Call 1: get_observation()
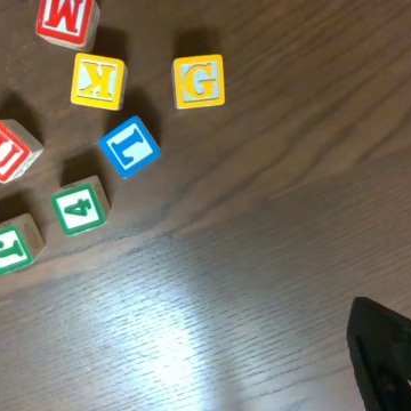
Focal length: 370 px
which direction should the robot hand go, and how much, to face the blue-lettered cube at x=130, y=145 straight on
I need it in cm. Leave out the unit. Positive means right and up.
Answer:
-1.8, +0.6
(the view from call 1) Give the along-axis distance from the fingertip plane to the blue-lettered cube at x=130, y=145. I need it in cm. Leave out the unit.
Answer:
16.0
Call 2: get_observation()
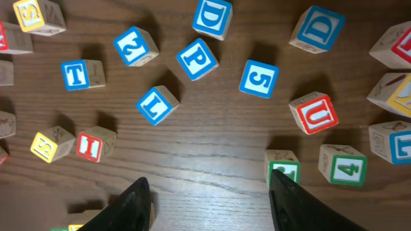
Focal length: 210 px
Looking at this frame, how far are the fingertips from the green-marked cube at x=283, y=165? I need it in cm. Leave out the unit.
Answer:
13.8
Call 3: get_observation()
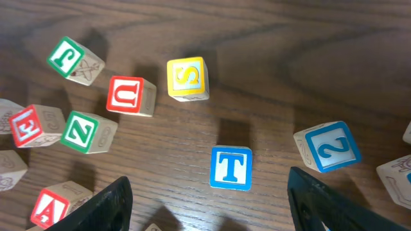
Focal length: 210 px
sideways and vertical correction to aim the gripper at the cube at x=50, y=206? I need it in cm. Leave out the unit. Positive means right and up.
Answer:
-12.8, -7.1
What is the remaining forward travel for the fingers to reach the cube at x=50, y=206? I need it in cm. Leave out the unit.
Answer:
5.2
